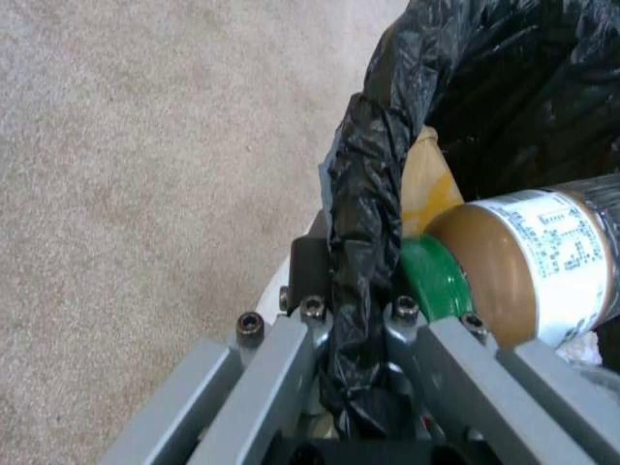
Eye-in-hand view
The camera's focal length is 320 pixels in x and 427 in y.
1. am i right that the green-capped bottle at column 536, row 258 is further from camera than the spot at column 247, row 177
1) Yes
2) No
2)
